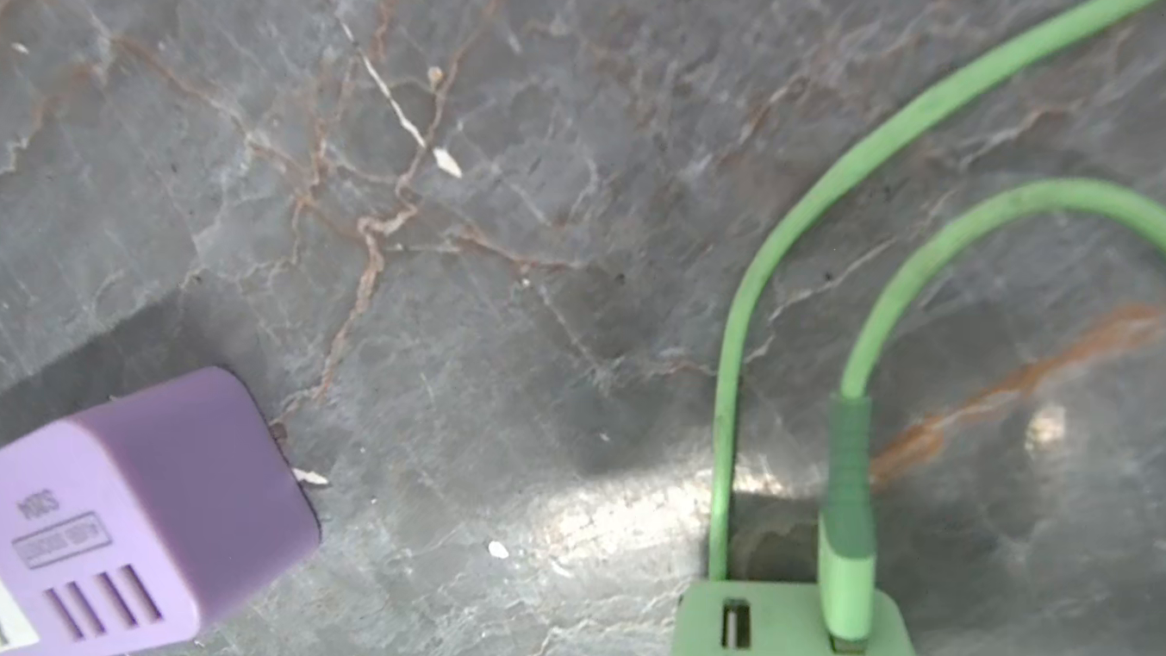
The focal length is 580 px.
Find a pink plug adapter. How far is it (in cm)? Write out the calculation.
Position in the image: (116, 528)
Opposite edges: (31, 434), (110, 655)
Size in pixels = sqrt((110 - 31)**2 + (655 - 434)**2) = 235 px
True size ~ 5.1 cm
Depth = focal length * true size / size in pixels = 580 * 5.1 / 235 = 12.6 cm
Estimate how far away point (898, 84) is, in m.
0.083
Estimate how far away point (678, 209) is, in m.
0.097
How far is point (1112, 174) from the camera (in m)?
0.079
